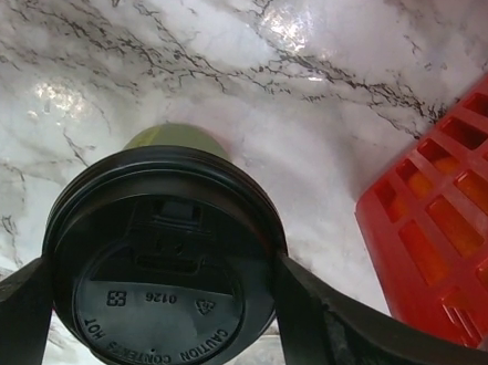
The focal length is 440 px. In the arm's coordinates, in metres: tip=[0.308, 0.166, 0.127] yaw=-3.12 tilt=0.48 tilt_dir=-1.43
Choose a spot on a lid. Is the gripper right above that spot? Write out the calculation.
Lid: pixel (163, 240)
Going straight down, the gripper lands at: (164, 266)
Offset right in the image ≈ 0.001 m
Offset up in the image ≈ 0.015 m
Image right, in the arm's axes = (cos(yaw), sin(yaw)) = (cos(-3.12), sin(-3.12)) = (-1.000, -0.022)
Image up, in the arm's axes = (-sin(yaw), cos(yaw)) = (0.022, -1.000)
Move = offset right * image right + offset up * image up = 0.001 * (-1.000, -0.022) + 0.015 * (0.022, -1.000) = (-0.001, -0.015) m
Target = tip + move = (0.308, 0.166) + (-0.001, -0.015) = (0.307, 0.151) m
Length of the move = sqrt((-0.001)^2 + (-0.015)^2) = 0.015 m
Lined up (within 0.02 m)? 0.015 < 0.02, so yes
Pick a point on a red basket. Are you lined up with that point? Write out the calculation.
Red basket: pixel (446, 220)
Going straight down, the gripper lands at: (164, 266)
Offset right in the image ≈ 0.107 m
Offset up in the image ≈ 0.006 m
Image right, in the arm's axes = (cos(yaw), sin(yaw)) = (cos(-3.12), sin(-3.12)) = (-1.000, -0.022)
Image up, in the arm's axes = (-sin(yaw), cos(yaw)) = (0.022, -1.000)
Move = offset right * image right + offset up * image up = 0.107 * (-1.000, -0.022) + 0.006 * (0.022, -1.000) = (-0.107, -0.008) m
Target = tip + move = (0.308, 0.166) + (-0.107, -0.008) = (0.201, 0.158) m
Length of the move = sqrt((-0.107)^2 + (-0.008)^2) = 0.107 m
Lined up (within 0.02 m)? 0.107 >= 0.02, so no
